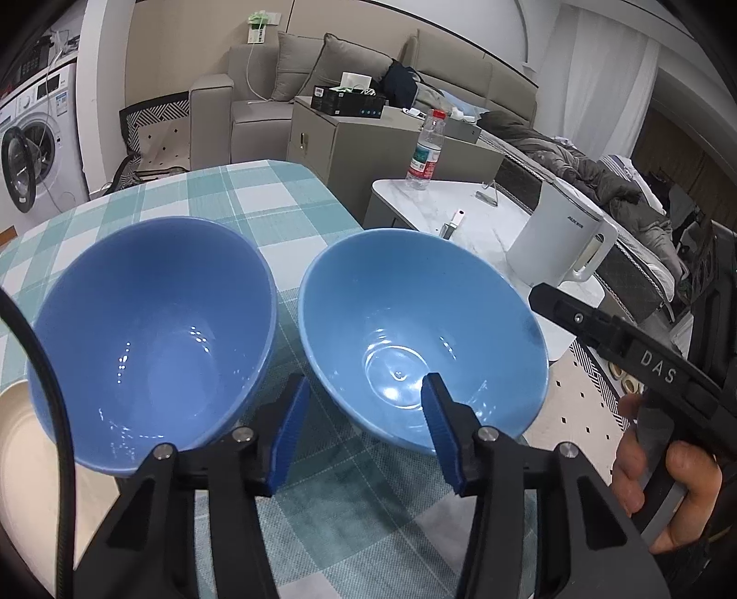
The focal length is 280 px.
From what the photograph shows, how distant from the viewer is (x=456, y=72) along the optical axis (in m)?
1.64

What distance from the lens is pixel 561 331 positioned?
1.562ft

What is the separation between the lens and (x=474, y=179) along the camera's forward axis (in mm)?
947

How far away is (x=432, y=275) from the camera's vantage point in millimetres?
231

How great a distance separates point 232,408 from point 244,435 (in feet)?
0.10

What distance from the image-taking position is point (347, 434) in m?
0.19

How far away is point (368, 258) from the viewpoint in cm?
21.0

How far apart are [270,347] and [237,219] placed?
0.882 feet

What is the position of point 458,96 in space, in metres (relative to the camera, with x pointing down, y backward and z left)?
(-1.770, -1.814, -0.778)

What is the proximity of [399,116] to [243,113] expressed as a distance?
2.436 ft

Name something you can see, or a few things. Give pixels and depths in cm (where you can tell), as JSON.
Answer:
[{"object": "pale plate", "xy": [23, 461]}, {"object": "checked table", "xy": [258, 194], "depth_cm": 36.9}]

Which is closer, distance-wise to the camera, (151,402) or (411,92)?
(151,402)

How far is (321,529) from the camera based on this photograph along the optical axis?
14.0 cm

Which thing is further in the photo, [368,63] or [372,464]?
[368,63]

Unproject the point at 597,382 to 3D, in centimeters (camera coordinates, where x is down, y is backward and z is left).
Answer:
(33.7, -90.5, -102.2)

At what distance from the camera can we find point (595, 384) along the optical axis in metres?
0.89

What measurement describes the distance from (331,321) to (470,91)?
2664mm

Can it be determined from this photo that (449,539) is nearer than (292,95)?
Yes
